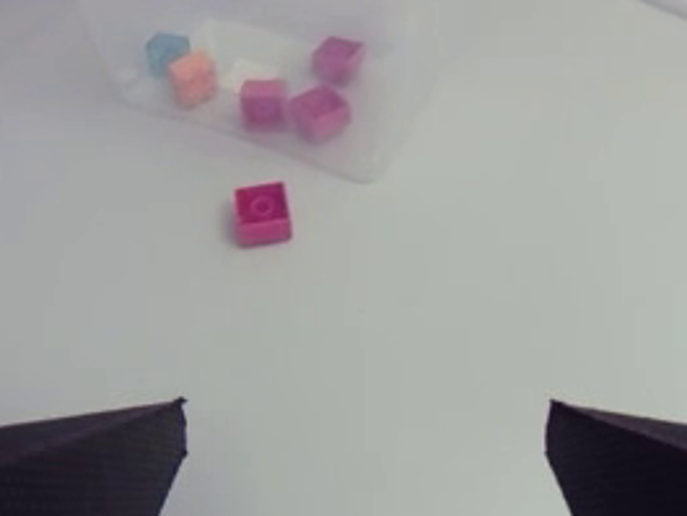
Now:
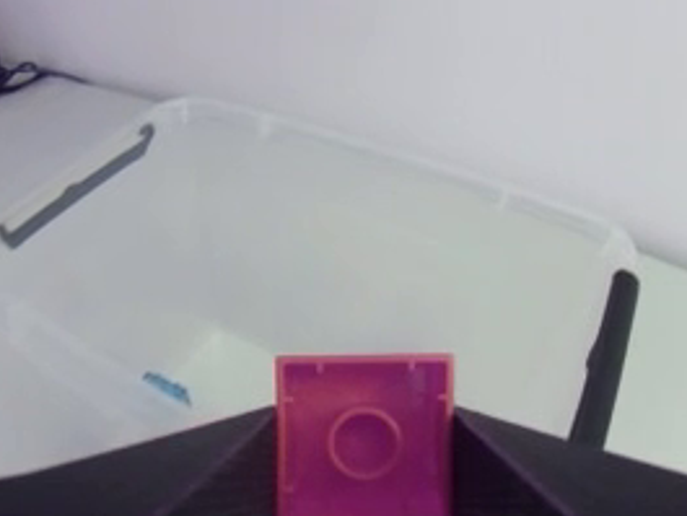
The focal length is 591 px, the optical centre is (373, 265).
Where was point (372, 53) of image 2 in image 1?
out of view
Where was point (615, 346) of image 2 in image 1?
out of view
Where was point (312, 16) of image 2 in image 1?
out of view
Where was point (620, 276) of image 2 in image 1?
out of view
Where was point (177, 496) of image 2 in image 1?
on the gripper
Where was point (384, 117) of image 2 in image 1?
out of view
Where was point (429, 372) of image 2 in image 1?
moved
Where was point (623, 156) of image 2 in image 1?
out of view
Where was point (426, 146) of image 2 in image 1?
out of view
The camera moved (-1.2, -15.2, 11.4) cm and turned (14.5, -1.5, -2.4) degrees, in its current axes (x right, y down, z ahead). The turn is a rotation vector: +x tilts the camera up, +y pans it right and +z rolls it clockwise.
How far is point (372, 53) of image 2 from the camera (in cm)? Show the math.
Same point in image 1: out of view, so can't triangulate
Depth: about 55.1 cm
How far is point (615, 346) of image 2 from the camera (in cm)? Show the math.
Same point in image 1: out of view, so can't triangulate
Depth: about 20.4 cm
